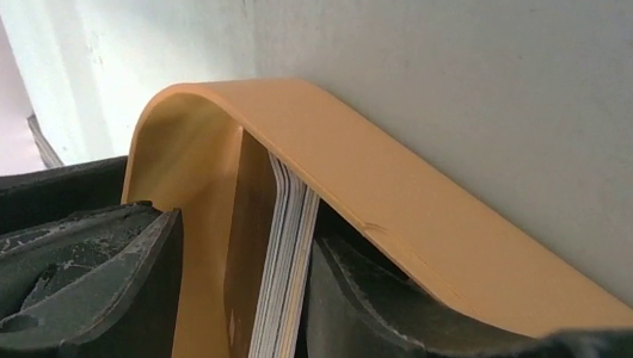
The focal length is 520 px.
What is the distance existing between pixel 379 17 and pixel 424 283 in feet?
0.211

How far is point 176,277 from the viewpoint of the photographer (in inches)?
5.02

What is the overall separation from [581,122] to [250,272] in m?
0.105

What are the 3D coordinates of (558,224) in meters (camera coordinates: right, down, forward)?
(0.049, 0.009, 0.113)

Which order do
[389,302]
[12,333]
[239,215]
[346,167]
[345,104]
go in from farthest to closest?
1. [239,215]
2. [345,104]
3. [346,167]
4. [389,302]
5. [12,333]

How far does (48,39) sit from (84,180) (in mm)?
285

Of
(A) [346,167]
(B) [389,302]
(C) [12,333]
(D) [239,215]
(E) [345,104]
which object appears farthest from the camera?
(D) [239,215]

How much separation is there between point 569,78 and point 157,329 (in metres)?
0.090

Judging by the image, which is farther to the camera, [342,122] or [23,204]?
[23,204]

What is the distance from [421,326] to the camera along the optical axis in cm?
7.6

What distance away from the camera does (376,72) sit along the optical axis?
132 mm

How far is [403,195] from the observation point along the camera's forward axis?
4.39 inches

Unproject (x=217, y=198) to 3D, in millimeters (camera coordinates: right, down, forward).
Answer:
(-34, 7, 177)

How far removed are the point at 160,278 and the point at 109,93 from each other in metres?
0.247

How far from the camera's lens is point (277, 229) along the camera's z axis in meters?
0.141

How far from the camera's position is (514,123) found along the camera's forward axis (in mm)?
110

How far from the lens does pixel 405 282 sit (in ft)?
0.321

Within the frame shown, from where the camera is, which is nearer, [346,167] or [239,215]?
[346,167]

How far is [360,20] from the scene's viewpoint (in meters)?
0.128

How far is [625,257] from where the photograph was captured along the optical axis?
10.5cm

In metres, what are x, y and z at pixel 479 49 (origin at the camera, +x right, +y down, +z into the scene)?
(0.032, -0.026, 0.108)

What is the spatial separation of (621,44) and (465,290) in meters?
0.047
